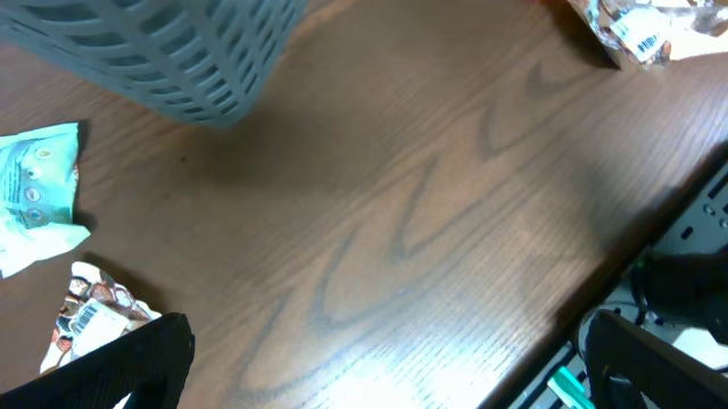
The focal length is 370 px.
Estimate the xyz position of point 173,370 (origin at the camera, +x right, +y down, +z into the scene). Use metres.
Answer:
(-0.047, 0.040, 0.089)

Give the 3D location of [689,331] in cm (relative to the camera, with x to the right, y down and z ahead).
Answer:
(31.3, 12.2, 35.4)

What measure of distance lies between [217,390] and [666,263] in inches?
16.48

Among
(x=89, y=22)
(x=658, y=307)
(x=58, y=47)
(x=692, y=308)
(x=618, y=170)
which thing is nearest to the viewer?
(x=89, y=22)

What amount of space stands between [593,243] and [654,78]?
0.672 feet

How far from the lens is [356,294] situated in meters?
0.346

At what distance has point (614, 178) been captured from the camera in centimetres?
38.3

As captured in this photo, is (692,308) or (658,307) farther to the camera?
(658,307)

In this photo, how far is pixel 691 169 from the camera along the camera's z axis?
0.391m

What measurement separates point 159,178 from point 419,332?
0.936 feet

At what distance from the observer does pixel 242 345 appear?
33.1 centimetres

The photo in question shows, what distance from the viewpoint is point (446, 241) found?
36.0 centimetres

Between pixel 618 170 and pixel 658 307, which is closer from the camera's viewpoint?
pixel 658 307

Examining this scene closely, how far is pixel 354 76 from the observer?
0.382 meters

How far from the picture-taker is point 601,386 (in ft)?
0.283

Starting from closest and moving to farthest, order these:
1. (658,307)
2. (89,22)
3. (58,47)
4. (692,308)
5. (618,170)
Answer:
(89,22), (58,47), (692,308), (658,307), (618,170)

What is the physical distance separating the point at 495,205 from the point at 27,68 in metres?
0.481

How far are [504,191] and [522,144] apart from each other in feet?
0.180

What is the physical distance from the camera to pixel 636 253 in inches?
14.60

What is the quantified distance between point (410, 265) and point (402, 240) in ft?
0.082

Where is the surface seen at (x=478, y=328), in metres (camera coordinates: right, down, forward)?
(0.105, 0.117, 0.348)

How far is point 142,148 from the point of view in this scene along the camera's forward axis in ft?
1.162

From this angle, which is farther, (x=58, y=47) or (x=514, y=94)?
(x=514, y=94)
